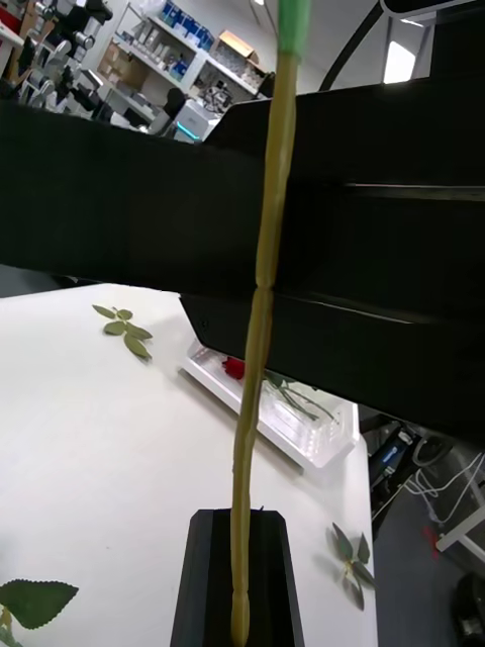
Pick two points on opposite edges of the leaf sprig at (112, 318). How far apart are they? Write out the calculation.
Real size ≈ 11.9 cm
Edge pixels: (93, 304), (144, 341)
Size in the image = √((144 - 93)² + (341 - 304)²) = 63 px
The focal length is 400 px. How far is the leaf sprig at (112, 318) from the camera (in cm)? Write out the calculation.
Distance from the camera = focal length × real size / size in the image = 400 × 11.9 / 63 = 75.6 cm
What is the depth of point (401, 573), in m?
2.019
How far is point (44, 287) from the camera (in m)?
2.090
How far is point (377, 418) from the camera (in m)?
1.340
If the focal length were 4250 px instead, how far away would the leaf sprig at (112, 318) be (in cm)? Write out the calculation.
Distance from the camera = focal length × real size / size in the image = 4250 × 11.9 / 63 = 802.8 cm
